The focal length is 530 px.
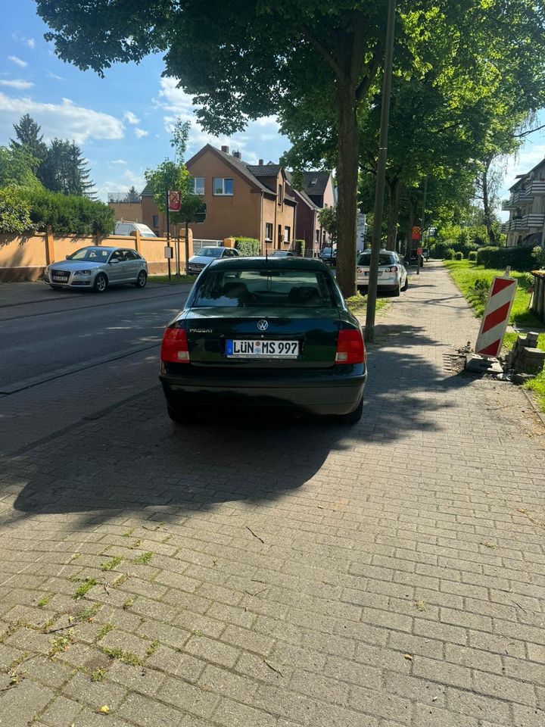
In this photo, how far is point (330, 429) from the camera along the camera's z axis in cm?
510

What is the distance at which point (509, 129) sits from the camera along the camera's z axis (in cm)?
2412

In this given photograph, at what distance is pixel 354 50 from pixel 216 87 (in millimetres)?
4115

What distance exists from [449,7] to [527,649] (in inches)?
540

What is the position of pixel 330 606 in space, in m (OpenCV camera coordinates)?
(0.27, 1.15, 2.52)

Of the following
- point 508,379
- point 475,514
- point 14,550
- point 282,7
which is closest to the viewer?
point 14,550

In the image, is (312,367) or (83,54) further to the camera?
(83,54)

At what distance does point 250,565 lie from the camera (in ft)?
9.25

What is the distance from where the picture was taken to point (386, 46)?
923cm

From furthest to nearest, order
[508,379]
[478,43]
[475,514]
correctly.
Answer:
[478,43], [508,379], [475,514]

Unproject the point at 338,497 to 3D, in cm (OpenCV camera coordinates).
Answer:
(46, 93, 369)

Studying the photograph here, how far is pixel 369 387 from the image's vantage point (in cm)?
675

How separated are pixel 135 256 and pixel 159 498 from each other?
62.6 feet

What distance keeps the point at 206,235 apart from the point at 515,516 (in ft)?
163

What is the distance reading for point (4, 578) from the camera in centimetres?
270

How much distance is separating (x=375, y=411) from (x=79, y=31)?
11.7 meters

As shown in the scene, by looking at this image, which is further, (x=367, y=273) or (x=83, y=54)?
(x=367, y=273)

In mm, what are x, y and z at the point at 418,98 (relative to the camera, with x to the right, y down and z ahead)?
(5823, -10602, 21266)

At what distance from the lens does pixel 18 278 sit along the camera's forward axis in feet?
68.1

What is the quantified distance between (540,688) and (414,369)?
606cm

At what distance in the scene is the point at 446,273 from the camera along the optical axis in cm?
3909

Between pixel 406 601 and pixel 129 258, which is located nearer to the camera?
pixel 406 601

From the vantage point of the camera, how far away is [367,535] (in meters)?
3.18
